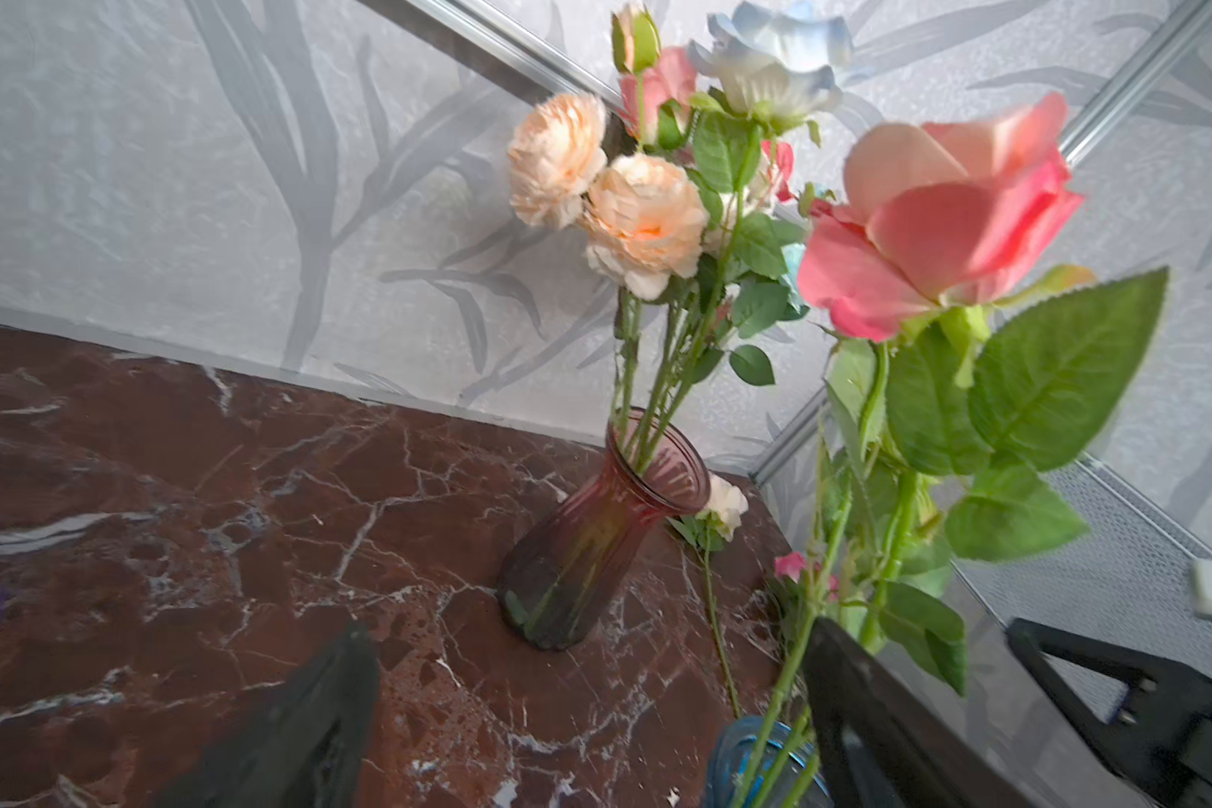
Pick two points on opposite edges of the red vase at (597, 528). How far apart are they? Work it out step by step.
True size: about 22.5 cm
Endpoints: (510, 624), (683, 436)
Size in pixels = sqrt((683 - 510)^2 + (624 - 436)^2) = 255 px
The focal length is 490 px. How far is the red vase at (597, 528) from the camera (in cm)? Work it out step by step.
Distance from the camera = focal length * true size / size in pixels = 490 * 22.5 / 255 = 43.2 cm
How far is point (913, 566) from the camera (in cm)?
19.3
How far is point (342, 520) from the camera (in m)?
0.45
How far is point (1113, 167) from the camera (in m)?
0.65
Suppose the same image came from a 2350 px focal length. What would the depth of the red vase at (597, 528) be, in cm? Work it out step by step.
Distance from the camera = focal length * true size / size in pixels = 2350 * 22.5 / 255 = 207.4 cm
